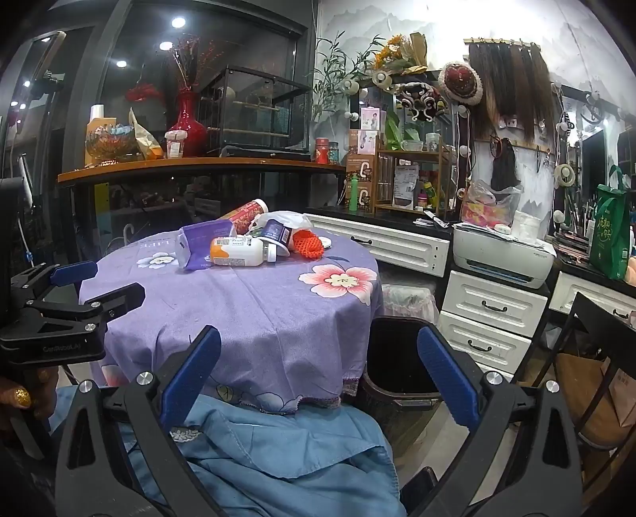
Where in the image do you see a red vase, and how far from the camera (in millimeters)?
(186, 123), 977 millimeters

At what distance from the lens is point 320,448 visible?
0.151 metres

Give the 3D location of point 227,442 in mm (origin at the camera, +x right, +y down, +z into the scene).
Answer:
(-74, 151, 146)

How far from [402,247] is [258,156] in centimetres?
81.3

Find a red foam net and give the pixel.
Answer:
(308, 245)

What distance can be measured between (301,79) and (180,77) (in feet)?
3.258

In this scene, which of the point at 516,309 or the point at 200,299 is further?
the point at 516,309

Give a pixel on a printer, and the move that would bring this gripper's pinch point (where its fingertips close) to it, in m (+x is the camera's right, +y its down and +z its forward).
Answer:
(501,254), offset (0.620, -0.044, 0.535)

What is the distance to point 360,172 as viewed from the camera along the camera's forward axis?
1319mm

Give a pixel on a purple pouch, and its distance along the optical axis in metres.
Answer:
(200,247), 0.482 metres

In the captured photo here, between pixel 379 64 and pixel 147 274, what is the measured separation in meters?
1.545

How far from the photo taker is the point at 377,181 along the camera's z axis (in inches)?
50.54

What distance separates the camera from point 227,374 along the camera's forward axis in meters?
0.274

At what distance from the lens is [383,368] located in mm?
679

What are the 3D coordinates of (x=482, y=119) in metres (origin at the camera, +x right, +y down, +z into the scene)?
(0.814, -0.681, 0.865)

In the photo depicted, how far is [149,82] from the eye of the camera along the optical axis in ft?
6.298

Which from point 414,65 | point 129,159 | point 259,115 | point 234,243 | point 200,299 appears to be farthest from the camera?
point 259,115

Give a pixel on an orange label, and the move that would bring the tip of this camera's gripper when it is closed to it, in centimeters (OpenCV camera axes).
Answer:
(220, 251), offset (-20.2, -4.8, 34.5)

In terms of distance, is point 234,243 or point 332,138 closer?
point 234,243

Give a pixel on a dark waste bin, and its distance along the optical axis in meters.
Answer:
(397, 358), 0.662 meters

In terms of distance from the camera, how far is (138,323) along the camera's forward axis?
26.7 centimetres

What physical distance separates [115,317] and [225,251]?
1.209 ft

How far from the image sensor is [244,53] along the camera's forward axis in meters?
1.261
